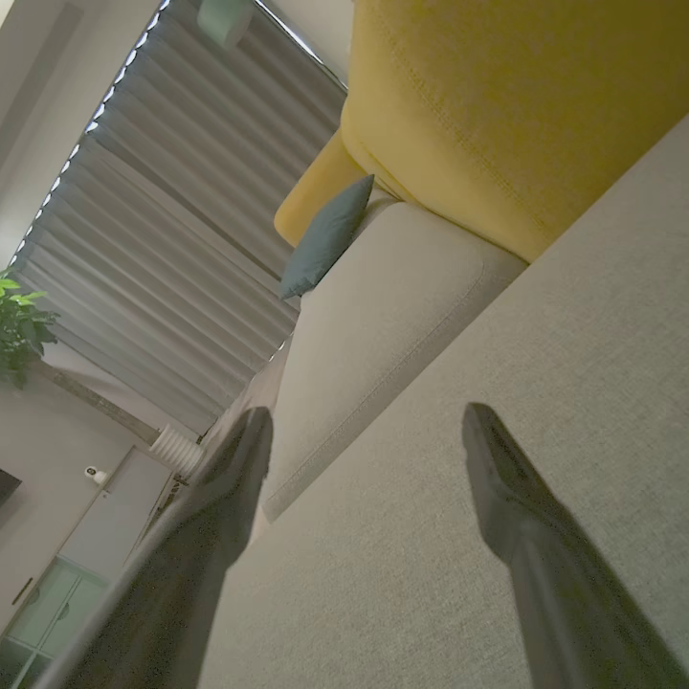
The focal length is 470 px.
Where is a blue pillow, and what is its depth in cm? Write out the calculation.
Location: (323, 245)
Opposite edges: (293, 295), (362, 179)
Size in the image = sqrt((362 - 293)^2 + (295 - 179)^2) = 135 px
True size ≈ 50.8 cm
Depth = focal length * true size / size in the image = 470 * 50.8 / 135 = 176.9 cm
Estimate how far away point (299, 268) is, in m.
1.80
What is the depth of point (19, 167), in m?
3.43
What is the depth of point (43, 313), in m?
3.22
